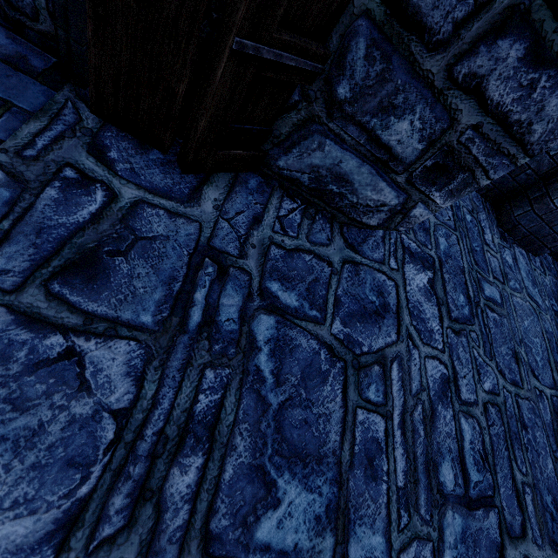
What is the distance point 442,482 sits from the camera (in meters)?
1.59

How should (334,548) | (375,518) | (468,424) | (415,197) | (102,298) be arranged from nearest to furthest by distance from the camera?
(102,298)
(334,548)
(375,518)
(415,197)
(468,424)

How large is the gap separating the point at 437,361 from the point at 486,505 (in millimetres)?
855

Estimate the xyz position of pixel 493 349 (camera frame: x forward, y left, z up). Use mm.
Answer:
(2449, -1887, -616)

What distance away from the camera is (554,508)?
2053 millimetres

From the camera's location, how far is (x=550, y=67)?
3.41 feet

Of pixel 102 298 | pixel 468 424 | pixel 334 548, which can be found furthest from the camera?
pixel 468 424

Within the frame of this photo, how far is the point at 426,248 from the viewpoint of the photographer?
248 cm

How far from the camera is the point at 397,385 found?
5.51ft

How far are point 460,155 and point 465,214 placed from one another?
227 cm

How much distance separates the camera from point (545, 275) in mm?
3982

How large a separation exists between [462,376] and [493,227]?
8.25 ft

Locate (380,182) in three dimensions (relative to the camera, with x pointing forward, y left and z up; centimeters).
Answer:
(159, -58, 55)

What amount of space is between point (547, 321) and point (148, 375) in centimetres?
439

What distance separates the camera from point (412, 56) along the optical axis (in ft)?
3.54

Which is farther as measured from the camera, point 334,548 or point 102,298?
point 334,548

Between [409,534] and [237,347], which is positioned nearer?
[237,347]

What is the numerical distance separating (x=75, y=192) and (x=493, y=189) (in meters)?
4.51

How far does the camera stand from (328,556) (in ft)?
3.71

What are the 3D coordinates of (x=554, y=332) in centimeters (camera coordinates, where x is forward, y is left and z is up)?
(337, -333, -65)

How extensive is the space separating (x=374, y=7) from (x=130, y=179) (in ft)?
3.84

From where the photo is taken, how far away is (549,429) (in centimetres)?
245

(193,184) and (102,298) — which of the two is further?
(193,184)
